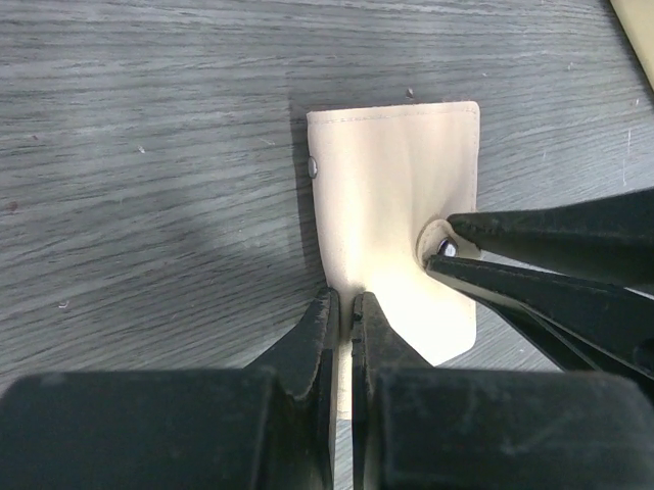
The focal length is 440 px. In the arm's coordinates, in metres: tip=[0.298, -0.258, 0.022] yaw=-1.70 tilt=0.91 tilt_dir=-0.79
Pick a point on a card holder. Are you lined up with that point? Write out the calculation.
Card holder: at (394, 174)
Where the gripper would land, going straight down: (326, 294)
Offset right in the image ≈ 0.016 m
Offset up in the image ≈ 0.041 m
Image right, in the arm's axes = (cos(yaw), sin(yaw)) = (cos(-1.70), sin(-1.70)) = (-0.129, -0.992)
Image up, in the arm's axes = (-sin(yaw), cos(yaw)) = (0.992, -0.129)
Move = offset right × image right + offset up × image up = 0.016 × (-0.129, -0.992) + 0.041 × (0.992, -0.129) = (0.039, -0.021) m
New position = tip + move = (0.298, -0.258) + (0.039, -0.021) = (0.337, -0.279) m
Distance to move = √(0.039² + (-0.021)²) = 0.044 m
Lined up (within 0.02 m)? 0.044 ≥ 0.02, so no
